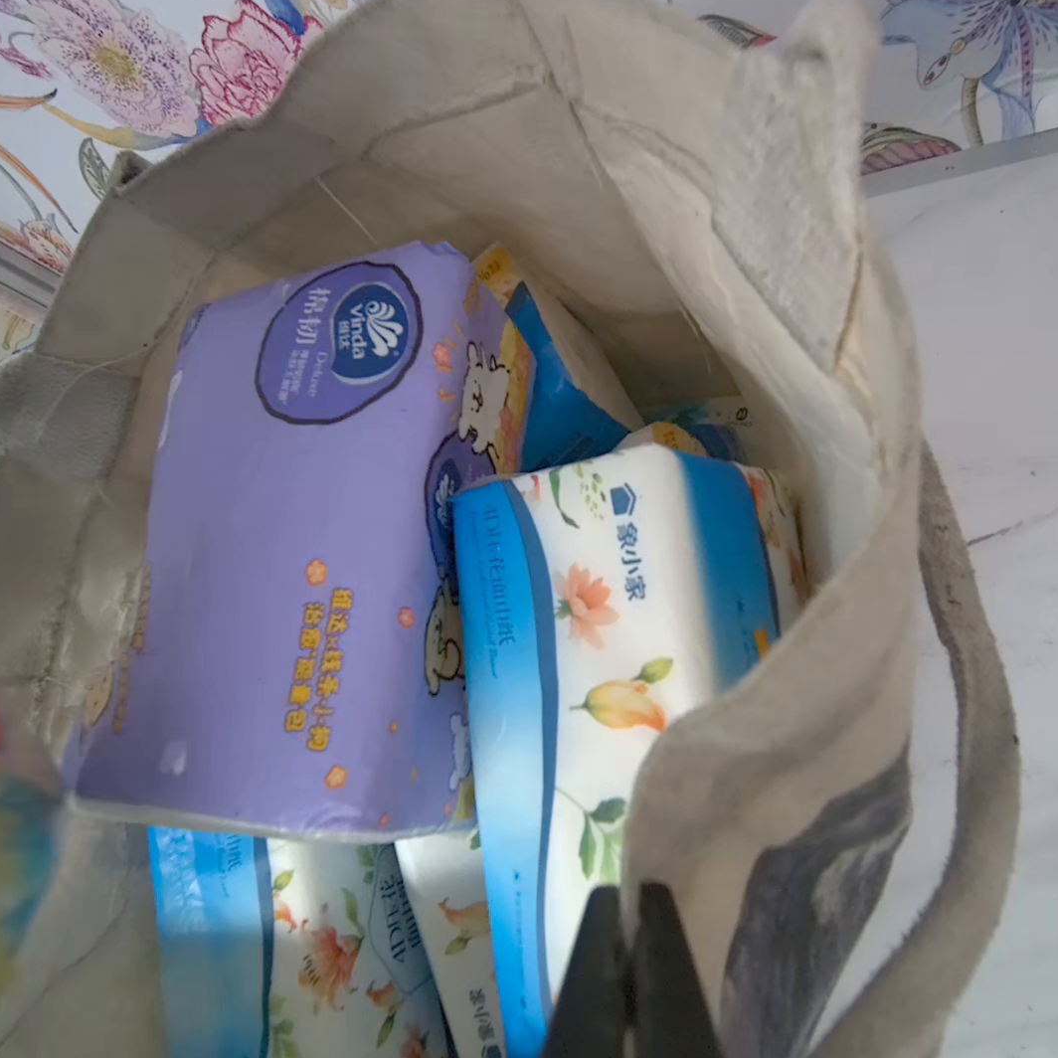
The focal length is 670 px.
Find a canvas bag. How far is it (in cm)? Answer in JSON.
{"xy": [538, 115], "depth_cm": 16.2}
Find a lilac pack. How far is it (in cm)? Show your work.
Position in the image: (272, 712)
Endpoints: (263, 834), (426, 245)
Apparent size = sqrt((426 - 263)^2 + (834 - 245)^2) = 611 px
True size ≈ 13.4 cm
Depth = focal length * true size / apparent size = 670 * 13.4 / 611 = 14.7 cm
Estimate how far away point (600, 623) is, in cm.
14.1
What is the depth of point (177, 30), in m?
0.440
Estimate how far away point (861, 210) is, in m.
0.107
